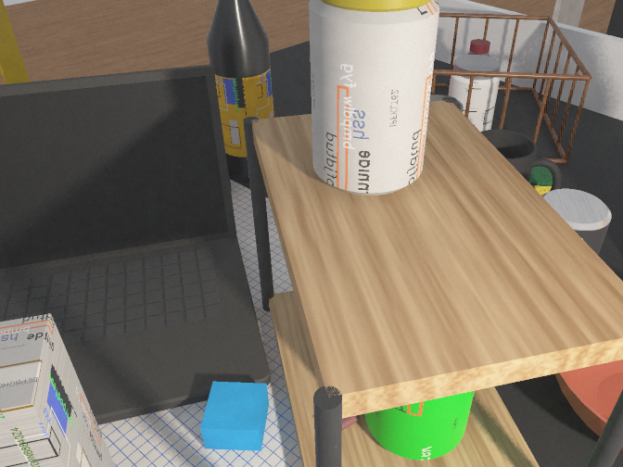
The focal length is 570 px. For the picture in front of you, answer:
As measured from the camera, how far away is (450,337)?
0.28 meters

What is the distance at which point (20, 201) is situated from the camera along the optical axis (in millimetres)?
599

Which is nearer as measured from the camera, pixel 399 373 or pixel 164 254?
pixel 399 373

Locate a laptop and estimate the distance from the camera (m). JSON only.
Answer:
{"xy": [95, 230], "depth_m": 0.634}

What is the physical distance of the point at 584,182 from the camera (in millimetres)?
780

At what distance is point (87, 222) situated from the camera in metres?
0.63

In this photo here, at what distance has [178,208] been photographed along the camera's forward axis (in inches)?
25.37

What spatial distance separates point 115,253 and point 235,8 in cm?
31.4

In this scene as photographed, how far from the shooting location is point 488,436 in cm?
45.2

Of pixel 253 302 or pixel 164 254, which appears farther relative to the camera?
pixel 164 254

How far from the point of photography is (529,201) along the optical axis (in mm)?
370

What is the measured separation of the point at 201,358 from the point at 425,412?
227mm

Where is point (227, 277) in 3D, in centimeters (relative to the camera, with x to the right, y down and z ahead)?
(-9.0, 4.7, 62.2)

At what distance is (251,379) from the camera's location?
51.2 cm

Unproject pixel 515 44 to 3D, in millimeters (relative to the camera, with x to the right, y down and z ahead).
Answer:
(367, -340, 1013)

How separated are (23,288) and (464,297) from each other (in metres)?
0.50

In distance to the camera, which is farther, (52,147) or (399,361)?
(52,147)

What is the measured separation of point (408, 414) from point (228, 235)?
0.34 m

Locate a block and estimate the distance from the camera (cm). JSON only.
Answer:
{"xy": [235, 416], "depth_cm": 46.3}
